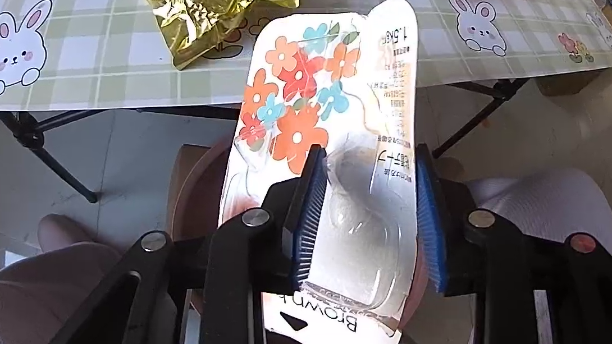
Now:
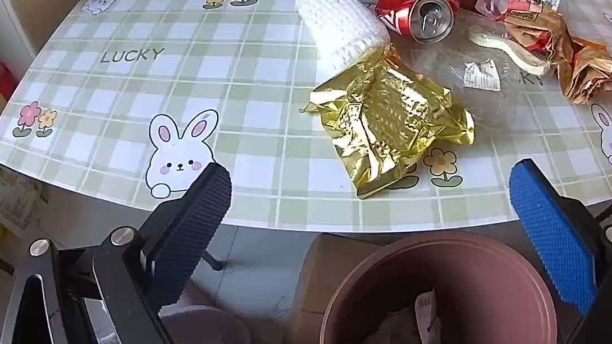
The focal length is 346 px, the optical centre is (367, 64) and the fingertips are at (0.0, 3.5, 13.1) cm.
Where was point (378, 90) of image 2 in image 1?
out of view
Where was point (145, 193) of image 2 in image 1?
out of view
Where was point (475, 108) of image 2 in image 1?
out of view
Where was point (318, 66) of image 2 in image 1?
out of view
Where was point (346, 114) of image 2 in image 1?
out of view
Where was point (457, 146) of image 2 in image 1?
[284, 10]
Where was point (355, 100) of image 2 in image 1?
out of view
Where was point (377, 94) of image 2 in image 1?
out of view
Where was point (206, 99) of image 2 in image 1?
out of view
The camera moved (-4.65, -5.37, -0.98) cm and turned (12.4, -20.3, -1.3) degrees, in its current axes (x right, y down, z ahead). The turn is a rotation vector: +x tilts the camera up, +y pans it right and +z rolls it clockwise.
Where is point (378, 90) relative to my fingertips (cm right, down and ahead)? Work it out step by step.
Same point in image 1: out of view, so can't triangulate
Depth ≈ 30.5 cm
Right of the camera = (x - centre x) * depth / focal length = (378 - 367) * 30.5 / 346 = 1.0 cm
Down from the camera = (y - centre y) * depth / focal length = (90 - 64) * 30.5 / 346 = 2.3 cm
Offset = (right, down, depth) - fingertips = (1.0, 2.3, 30.5) - (0.0, 3.5, 13.1) = (1.0, -1.2, 17.4) cm
Between the fingers? no
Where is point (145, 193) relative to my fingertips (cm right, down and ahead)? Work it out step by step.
Same point in image 1: out of view, so can't triangulate
Depth ≈ 23.7 cm
Right of the camera ≈ -19.1 cm
Down from the camera ≈ 11.2 cm
Offset = (right, down, depth) - fingertips = (-19.1, 11.2, 23.7) - (0.0, 3.5, 13.1) = (-19.1, 7.7, 10.6) cm
Between the fingers? no
